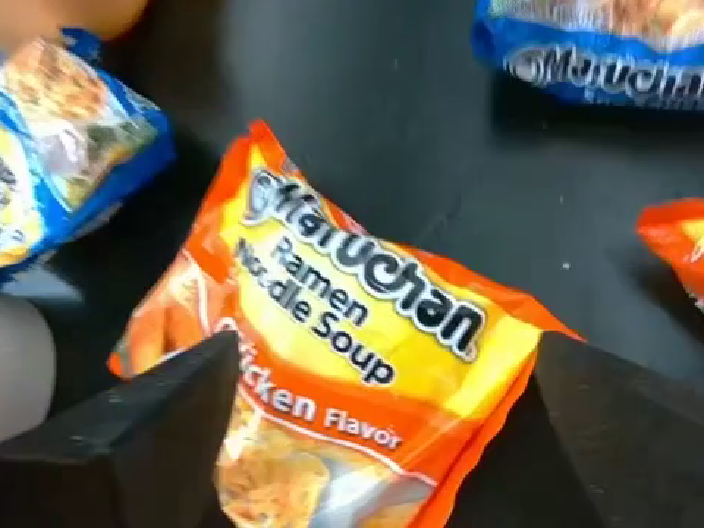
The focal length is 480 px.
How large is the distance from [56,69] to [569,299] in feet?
0.777

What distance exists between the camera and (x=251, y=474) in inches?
5.47

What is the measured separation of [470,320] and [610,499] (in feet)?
0.188

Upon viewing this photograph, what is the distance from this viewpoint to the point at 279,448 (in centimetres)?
13.8

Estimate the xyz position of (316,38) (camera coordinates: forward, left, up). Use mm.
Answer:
(218, 16, 103)

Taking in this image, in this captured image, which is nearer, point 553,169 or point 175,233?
point 553,169

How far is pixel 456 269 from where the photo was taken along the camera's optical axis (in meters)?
0.140

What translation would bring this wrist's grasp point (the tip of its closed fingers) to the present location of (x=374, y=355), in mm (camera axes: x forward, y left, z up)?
(25, 3, -6)

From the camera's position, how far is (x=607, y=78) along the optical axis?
144 millimetres

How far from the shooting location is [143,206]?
9.06 inches

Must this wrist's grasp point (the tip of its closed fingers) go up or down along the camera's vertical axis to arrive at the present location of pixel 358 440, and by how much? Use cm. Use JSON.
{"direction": "down", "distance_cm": 3.0}

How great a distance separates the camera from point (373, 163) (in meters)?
0.191

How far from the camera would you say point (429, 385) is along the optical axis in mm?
131

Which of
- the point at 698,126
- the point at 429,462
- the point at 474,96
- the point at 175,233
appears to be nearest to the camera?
the point at 429,462

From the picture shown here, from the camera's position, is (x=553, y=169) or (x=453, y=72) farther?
(x=453, y=72)

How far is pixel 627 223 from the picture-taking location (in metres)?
0.154

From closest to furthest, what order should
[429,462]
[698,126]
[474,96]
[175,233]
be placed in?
[429,462] → [698,126] → [474,96] → [175,233]

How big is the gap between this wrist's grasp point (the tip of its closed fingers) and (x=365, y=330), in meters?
0.027

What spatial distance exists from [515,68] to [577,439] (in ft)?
0.377

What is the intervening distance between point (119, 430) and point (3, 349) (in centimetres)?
18.5

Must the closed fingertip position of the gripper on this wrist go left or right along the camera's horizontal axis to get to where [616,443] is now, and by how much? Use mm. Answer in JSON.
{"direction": "right", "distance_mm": 36}

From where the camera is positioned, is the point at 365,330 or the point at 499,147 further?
the point at 499,147

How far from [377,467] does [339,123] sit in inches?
5.35

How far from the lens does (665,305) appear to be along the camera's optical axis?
145mm

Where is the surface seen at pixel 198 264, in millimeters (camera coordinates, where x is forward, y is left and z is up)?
(160, 52, 0)

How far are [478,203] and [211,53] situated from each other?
0.158 metres

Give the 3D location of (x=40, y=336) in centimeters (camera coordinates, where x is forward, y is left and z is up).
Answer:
(22.3, 14.9, -3.5)
